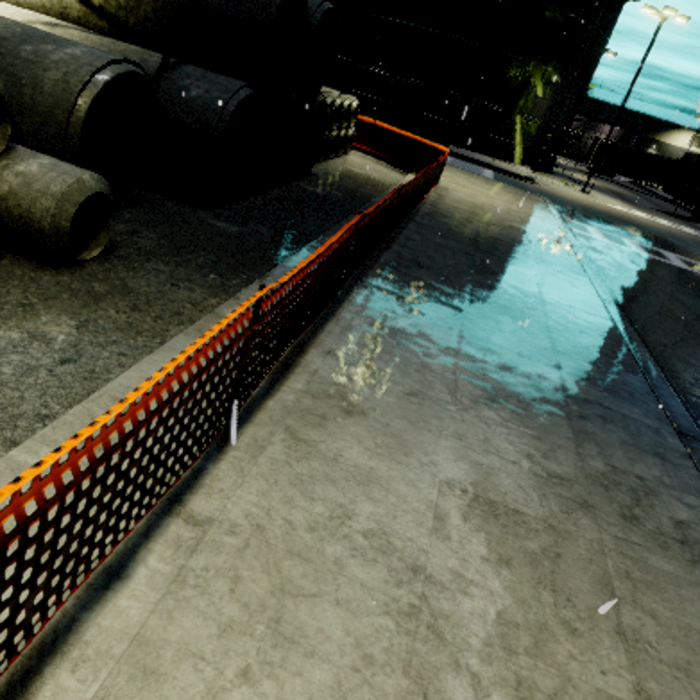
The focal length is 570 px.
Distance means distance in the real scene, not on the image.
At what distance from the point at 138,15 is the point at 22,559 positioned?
9760mm

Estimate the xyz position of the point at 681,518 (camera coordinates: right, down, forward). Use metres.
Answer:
(2.75, 1.39, 4.89)

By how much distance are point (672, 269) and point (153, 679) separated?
65.6 feet

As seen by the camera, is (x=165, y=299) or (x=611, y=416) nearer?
(x=165, y=299)

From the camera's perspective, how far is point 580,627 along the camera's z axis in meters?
3.49

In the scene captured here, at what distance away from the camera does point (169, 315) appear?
5638 millimetres

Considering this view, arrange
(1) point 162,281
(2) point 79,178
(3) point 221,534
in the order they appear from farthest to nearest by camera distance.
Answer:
1. (1) point 162,281
2. (2) point 79,178
3. (3) point 221,534

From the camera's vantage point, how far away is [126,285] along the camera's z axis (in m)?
5.94

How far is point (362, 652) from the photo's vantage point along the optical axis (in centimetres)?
290

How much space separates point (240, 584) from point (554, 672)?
1.73m

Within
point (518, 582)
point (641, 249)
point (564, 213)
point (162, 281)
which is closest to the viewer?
point (518, 582)

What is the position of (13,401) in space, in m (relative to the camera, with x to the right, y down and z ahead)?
(-2.31, 0.35, 3.91)

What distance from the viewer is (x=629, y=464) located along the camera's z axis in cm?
545

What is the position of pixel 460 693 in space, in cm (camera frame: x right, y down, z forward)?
(54, 166, 287)

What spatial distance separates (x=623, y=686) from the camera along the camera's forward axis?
3211 mm

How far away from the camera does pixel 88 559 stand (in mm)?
2588

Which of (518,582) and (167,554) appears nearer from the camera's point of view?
(167,554)

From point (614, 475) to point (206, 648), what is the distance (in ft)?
12.9

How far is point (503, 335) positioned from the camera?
24.8 feet

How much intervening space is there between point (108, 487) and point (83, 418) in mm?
1507

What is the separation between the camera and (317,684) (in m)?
2.69

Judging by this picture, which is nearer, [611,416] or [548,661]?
[548,661]

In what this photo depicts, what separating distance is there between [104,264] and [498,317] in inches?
205
